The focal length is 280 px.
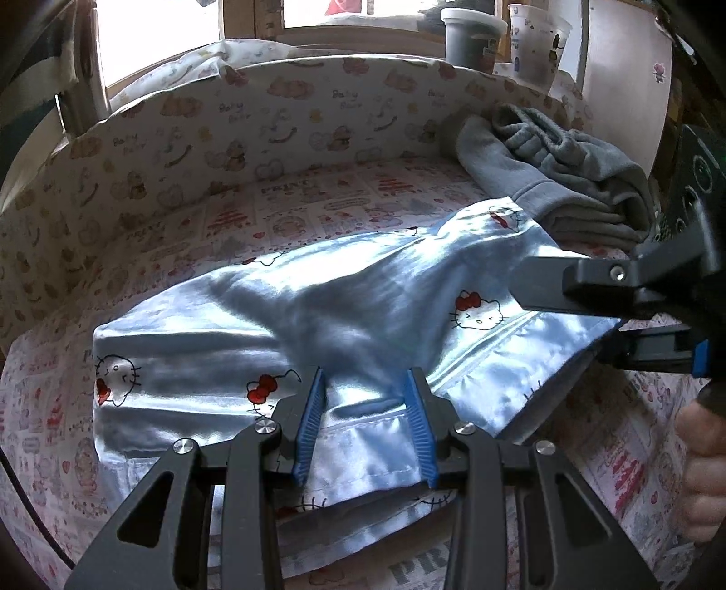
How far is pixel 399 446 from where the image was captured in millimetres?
90

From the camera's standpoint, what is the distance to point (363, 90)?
0.249 m

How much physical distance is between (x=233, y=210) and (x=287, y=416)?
0.234 metres

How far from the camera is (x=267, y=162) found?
0.903 ft

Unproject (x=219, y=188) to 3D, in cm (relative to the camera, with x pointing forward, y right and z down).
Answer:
(27.2, -16.3, -13.2)

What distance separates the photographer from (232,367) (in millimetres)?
112

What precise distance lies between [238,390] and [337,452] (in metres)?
0.052

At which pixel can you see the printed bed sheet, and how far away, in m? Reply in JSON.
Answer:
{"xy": [317, 213], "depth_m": 0.240}

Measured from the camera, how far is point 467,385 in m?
0.111

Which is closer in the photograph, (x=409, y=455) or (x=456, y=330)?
(x=409, y=455)

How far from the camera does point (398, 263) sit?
14.1cm

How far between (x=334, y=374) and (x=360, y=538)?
2.81 inches

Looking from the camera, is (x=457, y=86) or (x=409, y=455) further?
(x=457, y=86)

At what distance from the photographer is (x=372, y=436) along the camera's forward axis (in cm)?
9.2

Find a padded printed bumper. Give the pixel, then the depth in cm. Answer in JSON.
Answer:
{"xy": [272, 118], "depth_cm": 23.8}

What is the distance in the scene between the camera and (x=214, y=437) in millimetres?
93

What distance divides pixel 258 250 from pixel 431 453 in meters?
0.186

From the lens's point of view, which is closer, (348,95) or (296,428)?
(296,428)

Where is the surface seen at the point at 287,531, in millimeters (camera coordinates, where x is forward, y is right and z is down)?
(76, -27, 85)

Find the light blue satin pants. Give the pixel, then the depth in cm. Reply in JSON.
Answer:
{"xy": [317, 317], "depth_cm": 12.7}
